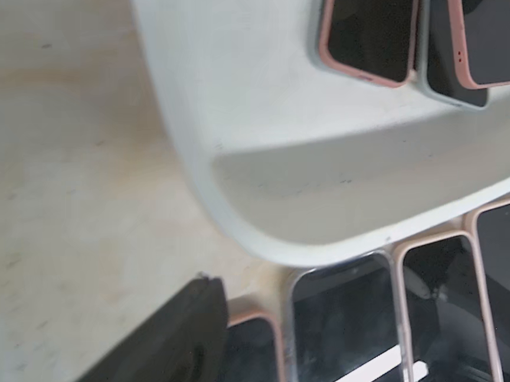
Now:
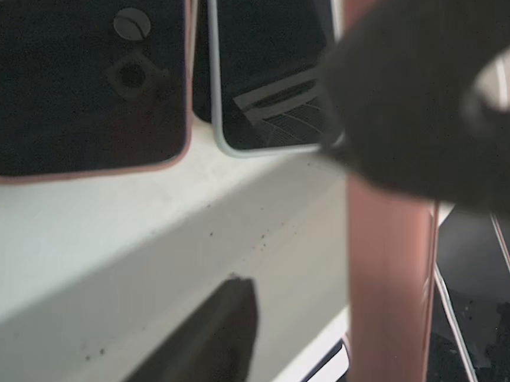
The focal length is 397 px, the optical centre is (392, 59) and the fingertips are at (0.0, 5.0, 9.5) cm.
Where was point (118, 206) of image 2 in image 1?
[364, 104]
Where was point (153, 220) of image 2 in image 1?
[378, 120]
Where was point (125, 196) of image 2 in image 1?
[367, 99]
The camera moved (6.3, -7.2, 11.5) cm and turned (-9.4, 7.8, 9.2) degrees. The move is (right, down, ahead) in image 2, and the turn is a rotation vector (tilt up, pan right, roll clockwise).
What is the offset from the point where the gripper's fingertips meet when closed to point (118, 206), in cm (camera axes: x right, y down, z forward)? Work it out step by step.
In image 1: (364, 104)
Lens distortion: small
With the camera's turn undone = (364, 104) rotated by (9.4, -7.8, -9.2) degrees = (312, 47)
Disparity in x = 312 - 118 = 194 px
Pixels from centre = 312 - 392 = -80 px
Depth = (focal length * move right - pixels from centre * move ahead) / disparity = (397 * 6.3 - (-80) * 11.5) / 194 = (2501.1 - (-920)) / 194 = 3421.1 / 194 = 17.6 cm
Right of the camera: about -12.2 cm
Down from the camera: about 6.1 cm
From the fingertips = (right, down, depth) - fingertips = (-12.2, 6.1, 17.6) - (0.0, 5.0, 9.5) = (-12.2, 1.1, 8.1) cm
Is that point where the fingertips would close? no
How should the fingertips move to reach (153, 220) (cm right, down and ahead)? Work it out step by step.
In image 1: (378, 120)
Lens distortion: small
With the camera's turn undone = (378, 120) rotated by (9.4, -7.8, -9.2) degrees = (329, 61)
Disparity in x = 329 - 153 = 176 px
Pixels from centre = 329 - 392 = -63 px
Depth = (focal length * move right - pixels from centre * move ahead) / disparity = (397 * 6.3 - (-63) * 11.5) / 176 = (2501.1 - (-724.5)) / 176 = 3225.6 / 176 = 18.3 cm
Right of the camera: about -11.1 cm
Down from the camera: about 7.0 cm
From the fingertips = (right, down, depth) - fingertips = (-11.1, 7.0, 18.3) - (0.0, 5.0, 9.5) = (-11.1, 2.0, 8.8) cm
Is that point where the fingertips would close? no
